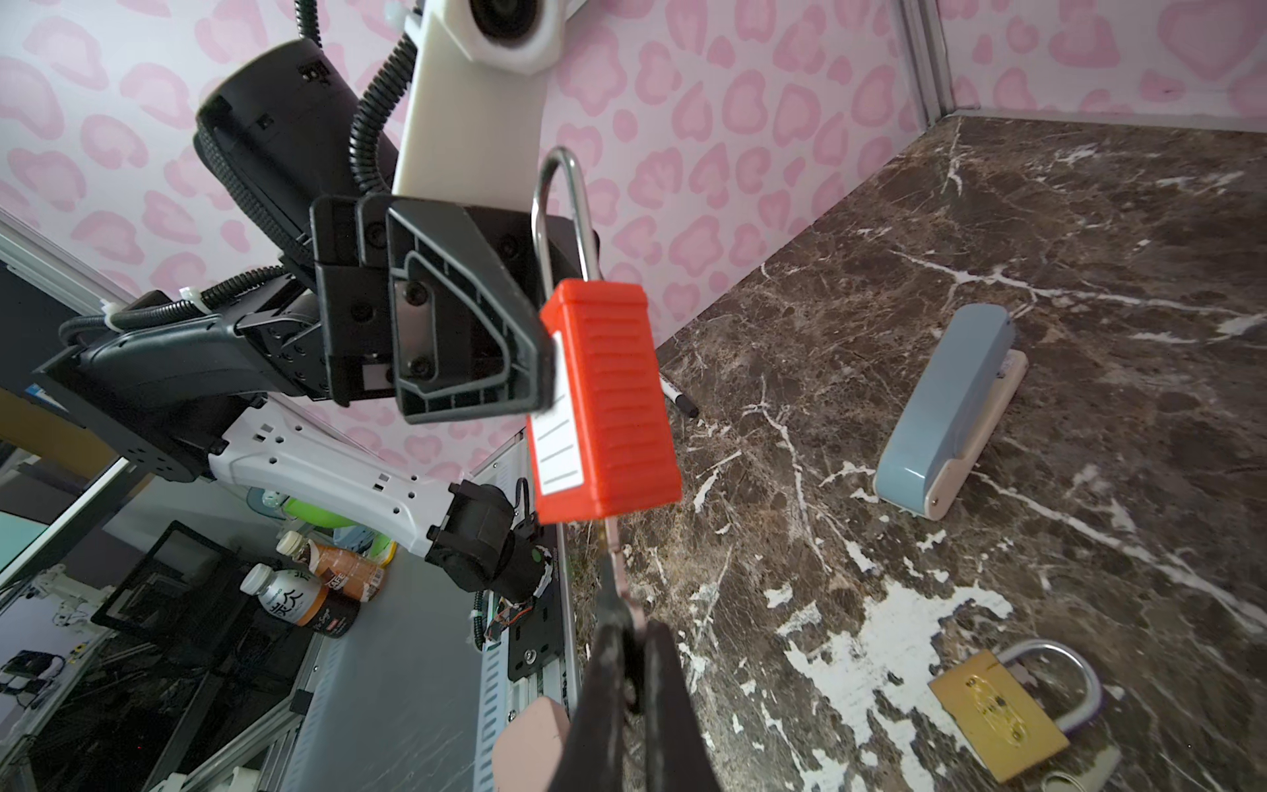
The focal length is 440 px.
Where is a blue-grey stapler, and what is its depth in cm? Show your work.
Position in the image: (949, 411)
Edge pixels: (902, 509), (1006, 311)
Apparent span = √((1006 - 902)² + (509 - 311)²) = 224 px
True span ≈ 14.9 cm
Depth = focal length · true span / apparent span = 440 · 14.9 / 224 = 29.3 cm
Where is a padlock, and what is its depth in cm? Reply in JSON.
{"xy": [602, 398], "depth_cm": 8.7}
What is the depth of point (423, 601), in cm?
65.9
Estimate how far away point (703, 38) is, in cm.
56.7
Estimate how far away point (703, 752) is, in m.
0.063
